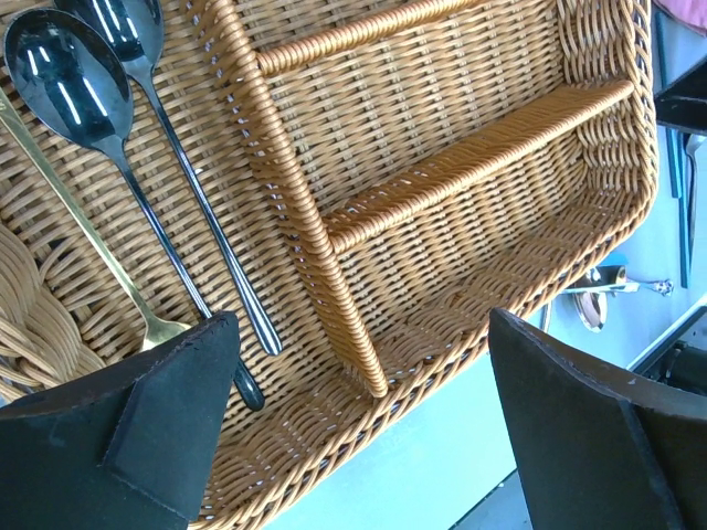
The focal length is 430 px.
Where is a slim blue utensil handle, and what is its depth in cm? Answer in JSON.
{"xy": [266, 334], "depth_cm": 24.1}
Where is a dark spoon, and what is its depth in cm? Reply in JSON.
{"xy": [67, 74], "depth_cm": 16.1}
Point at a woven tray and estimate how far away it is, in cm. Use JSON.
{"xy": [418, 166], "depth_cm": 27.0}
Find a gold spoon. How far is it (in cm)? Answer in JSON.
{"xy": [160, 330], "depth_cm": 20.8}
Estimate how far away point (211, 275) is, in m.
0.225
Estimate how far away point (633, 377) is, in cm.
8.9
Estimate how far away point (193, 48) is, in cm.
20.1
